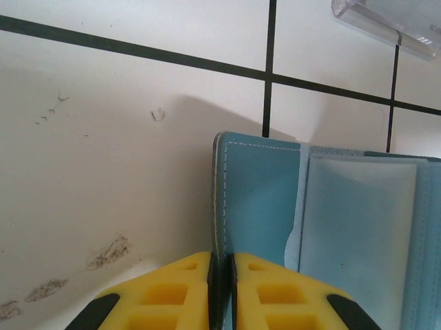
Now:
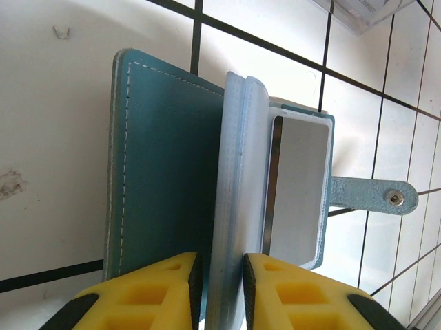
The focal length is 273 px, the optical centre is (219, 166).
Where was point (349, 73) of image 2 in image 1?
[419, 102]
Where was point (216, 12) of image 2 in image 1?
[284, 69]
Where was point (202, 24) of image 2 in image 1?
[273, 83]
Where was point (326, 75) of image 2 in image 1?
[395, 108]
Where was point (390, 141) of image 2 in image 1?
out of view
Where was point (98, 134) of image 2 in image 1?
[185, 197]
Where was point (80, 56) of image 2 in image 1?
[172, 133]
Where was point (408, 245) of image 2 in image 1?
out of view
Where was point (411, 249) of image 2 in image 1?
out of view
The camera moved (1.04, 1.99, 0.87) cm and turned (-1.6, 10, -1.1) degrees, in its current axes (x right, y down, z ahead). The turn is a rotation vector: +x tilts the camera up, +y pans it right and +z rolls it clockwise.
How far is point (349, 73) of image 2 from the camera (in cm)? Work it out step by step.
In image 1: (419, 102)
Lens distortion: small
Without the rotation = (419, 102) rotated by (1.6, -10, 1.1) degrees = (356, 104)
Shift in y = 104 - 73 = 31 px
Pixels from centre = 104 - 166 = -62 px
Depth = (focal length * move down - pixels from centre * move ahead) / shift = (273 * 1.99 - (-62) * 0.87) / 31 = (543.27 - (-53.94)) / 31 = 597.21 / 31 = 19.3 cm
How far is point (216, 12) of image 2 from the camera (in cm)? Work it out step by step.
In image 1: (284, 69)
Lens distortion: small
Without the rotation = (284, 69) rotated by (1.6, -10, 1.1) degrees = (237, 64)
Shift in y = 64 - 12 = 52 px
Pixels from centre = 64 - 166 = -102 px
Depth = (focal length * move down - pixels from centre * move ahead) / shift = (273 * 1.99 - (-102) * 0.87) / 52 = (543.27 - (-88.74)) / 52 = 632.01 / 52 = 12.2 cm
